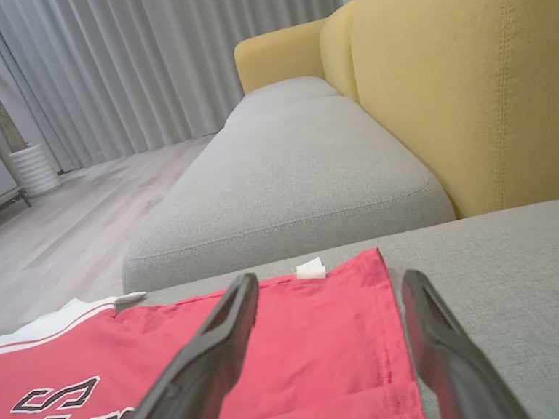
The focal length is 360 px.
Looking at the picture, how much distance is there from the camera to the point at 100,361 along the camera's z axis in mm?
283

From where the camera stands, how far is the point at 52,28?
11.374 ft

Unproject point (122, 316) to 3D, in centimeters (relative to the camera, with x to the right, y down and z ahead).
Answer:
(-14.2, 9.7, 33.4)

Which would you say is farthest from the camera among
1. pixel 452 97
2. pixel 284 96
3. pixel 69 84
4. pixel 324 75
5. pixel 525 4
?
pixel 69 84

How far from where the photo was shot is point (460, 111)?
505 millimetres

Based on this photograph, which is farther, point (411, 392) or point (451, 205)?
point (451, 205)

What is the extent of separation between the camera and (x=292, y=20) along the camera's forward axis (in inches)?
132.76

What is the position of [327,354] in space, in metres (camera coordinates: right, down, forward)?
(0.030, 0.092, 0.217)

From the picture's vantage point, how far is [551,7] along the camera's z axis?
376 millimetres

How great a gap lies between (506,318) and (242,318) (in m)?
0.197

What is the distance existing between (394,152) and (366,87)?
60.7cm

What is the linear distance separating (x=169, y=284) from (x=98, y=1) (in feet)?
11.864

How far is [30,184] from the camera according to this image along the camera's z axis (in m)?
3.098

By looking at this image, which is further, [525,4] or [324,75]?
[324,75]

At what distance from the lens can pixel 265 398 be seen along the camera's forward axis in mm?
201

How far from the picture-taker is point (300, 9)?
3337 millimetres

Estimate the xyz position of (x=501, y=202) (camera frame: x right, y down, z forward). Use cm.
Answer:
(31.5, -1.2, 47.9)

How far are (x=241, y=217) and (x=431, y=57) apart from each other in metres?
0.397

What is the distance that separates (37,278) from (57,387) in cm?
151.1

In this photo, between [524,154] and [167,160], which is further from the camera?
[167,160]

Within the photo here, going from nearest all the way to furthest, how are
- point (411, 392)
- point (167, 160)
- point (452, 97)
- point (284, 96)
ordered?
1. point (411, 392)
2. point (452, 97)
3. point (284, 96)
4. point (167, 160)

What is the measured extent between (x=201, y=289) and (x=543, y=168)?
1.486ft

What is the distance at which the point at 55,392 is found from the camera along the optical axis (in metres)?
0.266
